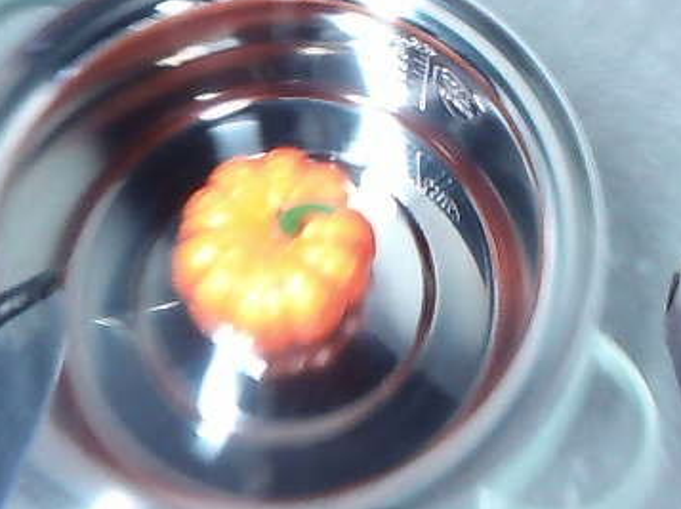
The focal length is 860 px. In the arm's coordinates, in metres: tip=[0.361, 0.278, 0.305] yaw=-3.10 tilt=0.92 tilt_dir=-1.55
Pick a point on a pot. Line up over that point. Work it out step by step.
Pot: at (548, 248)
Going straight down, the gripper lands at: (348, 480)
Gap right in the picture ≈ 0.069 m
Gap up in the picture ≈ 0.076 m
Picture right, in the arm's axes = (cos(yaw), sin(yaw)) = (cos(-3.10), sin(-3.10)) = (-0.999, -0.042)
Picture up, in the arm's axes = (-sin(yaw), cos(yaw)) = (0.042, -0.999)
Move = gap right × picture right + gap up × picture up = 0.069 × (-0.999, -0.042) + 0.076 × (0.042, -0.999) = (-0.066, -0.079) m
Goal = tip + move = (0.361, 0.278) + (-0.066, -0.079) = (0.295, 0.199) m
Length of the move = √((-0.066)² + (-0.079)²) = 0.103 m
Lined up to begin with (within 0.02 m)? 0.103 ≥ 0.02, so no
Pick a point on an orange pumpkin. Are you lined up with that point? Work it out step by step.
Orange pumpkin: at (271, 252)
Going straight down, the gripper lands at: (348, 480)
Gap right in the picture ≈ -0.031 m
Gap up in the picture ≈ 0.082 m
Picture right, in the arm's axes = (cos(yaw), sin(yaw)) = (cos(-3.10), sin(-3.10)) = (-0.999, -0.042)
Picture up, in the arm's axes = (-sin(yaw), cos(yaw)) = (0.042, -0.999)
Move = gap right × picture right + gap up × picture up = -0.031 × (-0.999, -0.042) + 0.082 × (0.042, -0.999) = (0.034, -0.081) m
Goal = tip + move = (0.361, 0.278) + (0.034, -0.081) = (0.395, 0.197) m
Length of the move = √(0.034² + (-0.081)²) = 0.088 m
Lined up (within 0.02 m)? 0.088 ≥ 0.02, so no
